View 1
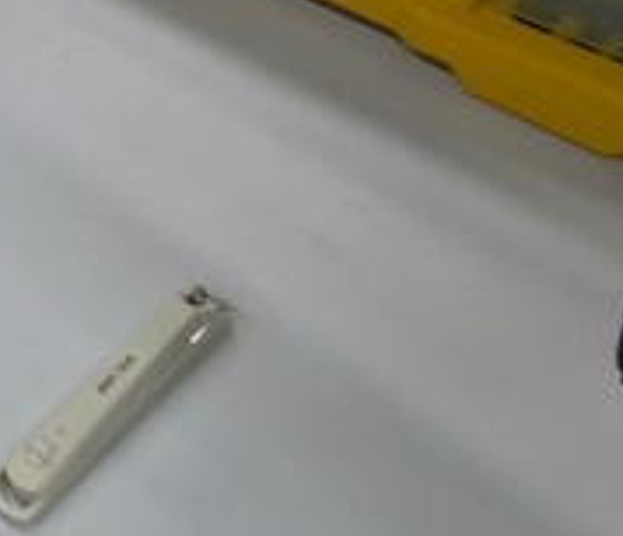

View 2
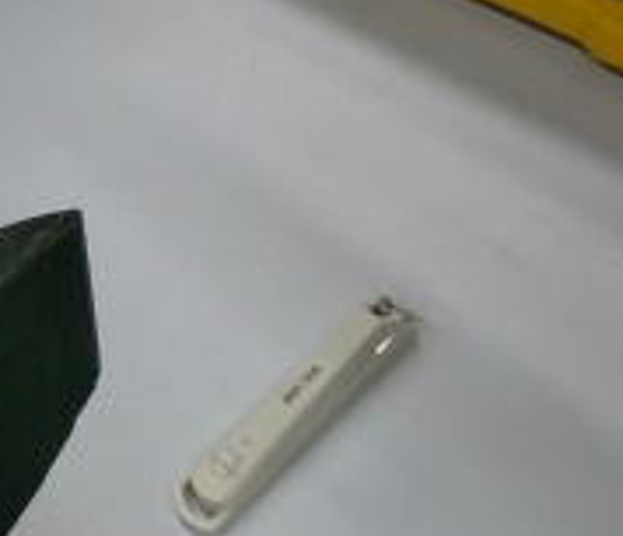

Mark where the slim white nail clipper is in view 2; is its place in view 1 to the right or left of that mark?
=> left
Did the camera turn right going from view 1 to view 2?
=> no
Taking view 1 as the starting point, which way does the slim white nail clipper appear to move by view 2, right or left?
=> right
